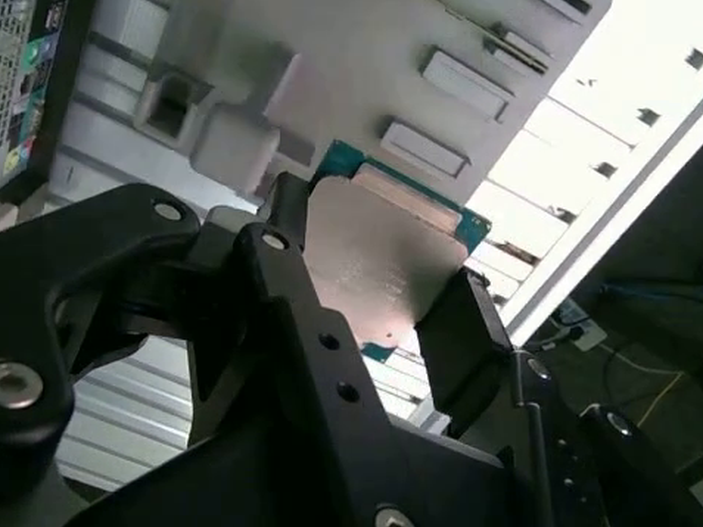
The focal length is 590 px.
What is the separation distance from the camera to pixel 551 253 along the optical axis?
42.2 cm

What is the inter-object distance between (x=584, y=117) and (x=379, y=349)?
0.277m

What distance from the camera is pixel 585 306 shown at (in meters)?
1.412

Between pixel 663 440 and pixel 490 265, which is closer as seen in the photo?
pixel 490 265

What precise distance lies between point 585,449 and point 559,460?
1.1 cm

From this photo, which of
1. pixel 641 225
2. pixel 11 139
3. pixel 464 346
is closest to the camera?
pixel 464 346

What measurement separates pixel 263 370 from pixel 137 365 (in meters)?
0.434

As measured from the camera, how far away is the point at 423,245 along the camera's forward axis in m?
0.143

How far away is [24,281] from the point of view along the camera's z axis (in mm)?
72

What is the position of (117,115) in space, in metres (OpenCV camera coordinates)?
(-0.151, -0.095, 0.373)

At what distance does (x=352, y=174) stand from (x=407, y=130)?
0.759 feet

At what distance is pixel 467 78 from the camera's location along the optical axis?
0.342 metres

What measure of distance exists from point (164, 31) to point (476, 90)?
0.613ft

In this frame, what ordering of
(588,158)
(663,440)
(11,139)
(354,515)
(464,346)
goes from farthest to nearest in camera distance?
(663,440)
(588,158)
(11,139)
(464,346)
(354,515)

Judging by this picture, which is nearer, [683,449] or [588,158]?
[588,158]

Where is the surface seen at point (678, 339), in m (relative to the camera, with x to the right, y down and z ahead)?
(0.818, 0.190, 1.465)

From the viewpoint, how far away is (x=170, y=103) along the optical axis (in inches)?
13.72

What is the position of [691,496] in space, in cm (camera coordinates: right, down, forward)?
(5.9, 4.0, 10.0)

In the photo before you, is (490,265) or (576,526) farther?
(490,265)

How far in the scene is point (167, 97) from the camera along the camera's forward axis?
1.145 feet

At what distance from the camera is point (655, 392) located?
62.22 inches

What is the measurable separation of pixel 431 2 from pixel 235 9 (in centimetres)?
11.2

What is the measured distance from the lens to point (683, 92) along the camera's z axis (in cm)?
36.2
